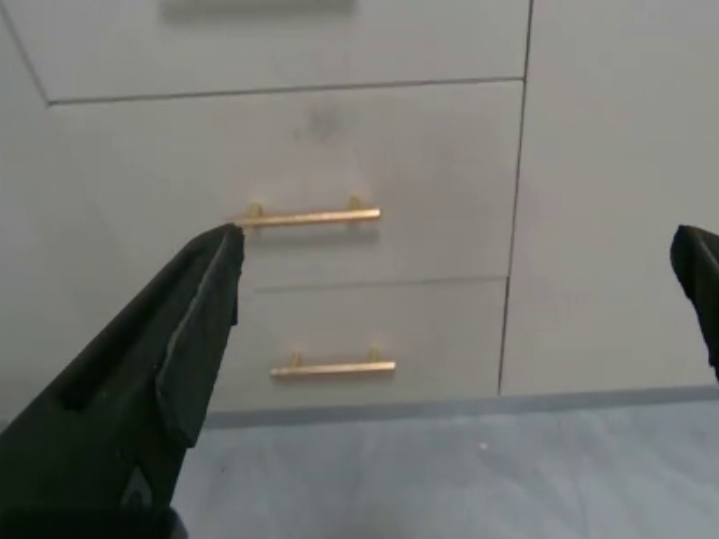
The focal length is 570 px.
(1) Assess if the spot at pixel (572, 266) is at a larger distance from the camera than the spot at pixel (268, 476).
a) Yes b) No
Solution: b)
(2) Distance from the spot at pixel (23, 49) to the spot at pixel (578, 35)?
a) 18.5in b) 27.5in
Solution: a)
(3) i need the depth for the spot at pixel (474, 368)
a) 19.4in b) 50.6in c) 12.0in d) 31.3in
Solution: d)
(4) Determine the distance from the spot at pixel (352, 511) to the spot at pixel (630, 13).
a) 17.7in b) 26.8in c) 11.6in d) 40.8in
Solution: b)
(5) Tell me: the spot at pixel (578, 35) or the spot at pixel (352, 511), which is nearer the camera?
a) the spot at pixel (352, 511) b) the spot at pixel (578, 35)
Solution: b)
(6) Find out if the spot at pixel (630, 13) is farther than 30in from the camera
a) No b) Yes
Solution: a)
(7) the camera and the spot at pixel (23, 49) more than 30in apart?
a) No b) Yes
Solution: a)
